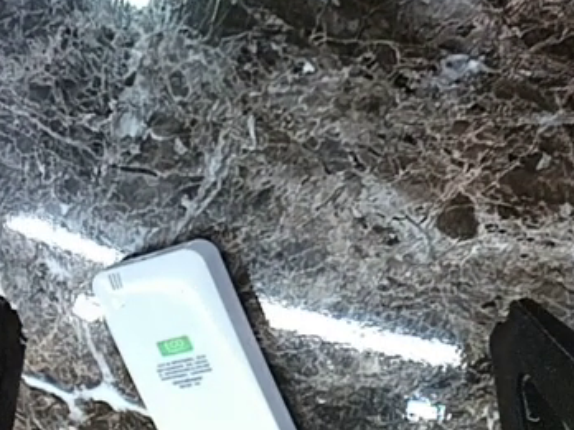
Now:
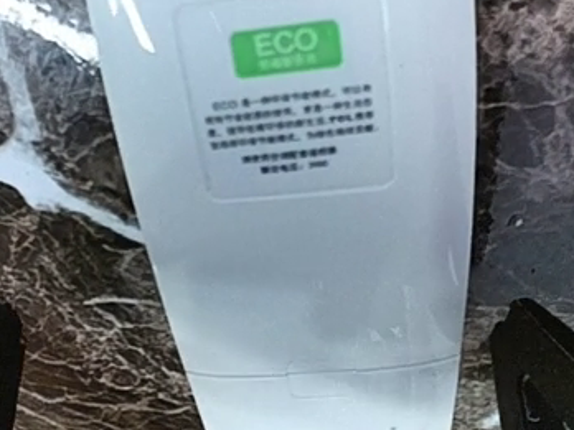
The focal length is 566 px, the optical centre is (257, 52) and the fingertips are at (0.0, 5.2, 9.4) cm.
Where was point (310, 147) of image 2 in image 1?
[193, 377]
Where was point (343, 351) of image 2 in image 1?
out of view
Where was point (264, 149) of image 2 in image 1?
[178, 379]
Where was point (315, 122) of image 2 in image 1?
[191, 369]
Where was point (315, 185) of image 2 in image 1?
[199, 390]
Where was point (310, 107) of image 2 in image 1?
[188, 364]
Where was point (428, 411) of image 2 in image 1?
out of view
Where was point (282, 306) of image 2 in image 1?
out of view
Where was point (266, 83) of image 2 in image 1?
[171, 357]
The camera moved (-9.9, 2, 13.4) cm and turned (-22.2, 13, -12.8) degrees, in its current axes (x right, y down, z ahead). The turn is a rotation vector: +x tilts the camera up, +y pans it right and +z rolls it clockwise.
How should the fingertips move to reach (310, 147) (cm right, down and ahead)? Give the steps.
In image 1: (193, 377)
Lens distortion: too large to triangulate
Depth ~ 8.0 cm
Right of the camera = (x - centre x) * depth / focal length = (310 - 257) * 8.0 / 566 = 0.7 cm
Down from the camera = (y - centre y) * depth / focal length = (147 - 52) * 8.0 / 566 = 1.3 cm
From the fingertips = (right, down, depth) - fingertips = (0.7, 1.3, 8.0) - (0.0, 5.2, 9.4) = (0.7, -3.9, -1.4) cm
Between the fingers? no
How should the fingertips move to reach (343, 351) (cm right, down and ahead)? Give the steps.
In image 1: out of view, so can't triangulate
Depth ~ 9.3 cm
Right of the camera ~ 1.6 cm
Down from the camera ~ 5.5 cm
From the fingertips = (right, down, depth) - fingertips = (1.6, 5.5, 9.3) - (0.0, 5.2, 9.4) = (1.6, 0.3, -0.1) cm
Between the fingers? yes
